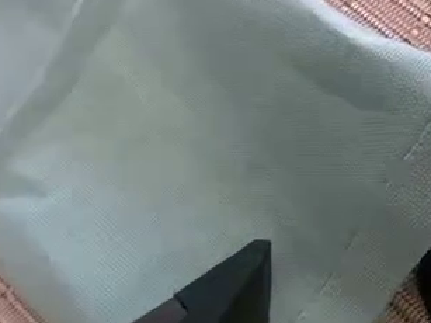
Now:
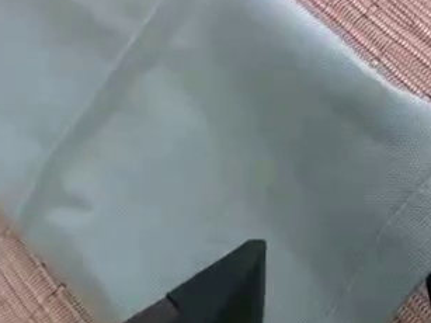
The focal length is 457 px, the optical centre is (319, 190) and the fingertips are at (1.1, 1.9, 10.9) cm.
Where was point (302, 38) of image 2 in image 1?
out of view
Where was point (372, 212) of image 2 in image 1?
[355, 182]
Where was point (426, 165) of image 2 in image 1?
[413, 122]
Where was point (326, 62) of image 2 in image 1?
[291, 15]
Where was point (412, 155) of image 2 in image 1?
[395, 112]
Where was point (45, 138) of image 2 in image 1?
out of view
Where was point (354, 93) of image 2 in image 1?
[325, 47]
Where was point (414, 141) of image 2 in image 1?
[397, 95]
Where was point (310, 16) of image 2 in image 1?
out of view
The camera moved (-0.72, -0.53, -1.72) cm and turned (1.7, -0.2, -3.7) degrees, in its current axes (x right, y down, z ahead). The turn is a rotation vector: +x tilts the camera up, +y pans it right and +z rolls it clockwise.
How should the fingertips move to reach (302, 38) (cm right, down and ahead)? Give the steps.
Match in image 1: out of view, so can't triangulate
Estimated depth ~ 14.4 cm
Right of the camera = (x - centre x) * depth / focal length = (302 - 319) * 14.4 / 457 = -0.5 cm
Down from the camera = (y - centre y) * depth / focal length = (38 - 190) * 14.4 / 457 = -4.8 cm
Offset = (right, down, depth) - fingertips = (-0.5, -4.8, 14.4) - (1.1, 1.9, 10.9) = (-1.6, -6.7, 3.5) cm
Between the fingers? no
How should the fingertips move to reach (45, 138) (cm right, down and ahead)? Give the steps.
Match in image 1: out of view, so can't triangulate
Estimated depth ~ 17.2 cm
Right of the camera = (x - centre x) * depth / focal length = (45 - 319) * 17.2 / 457 = -10.3 cm
Down from the camera = (y - centre y) * depth / focal length = (138 - 190) * 17.2 / 457 = -2.0 cm
Offset = (right, down, depth) - fingertips = (-10.3, -2.0, 17.2) - (1.1, 1.9, 10.9) = (-11.4, -3.9, 6.3) cm
Between the fingers? no
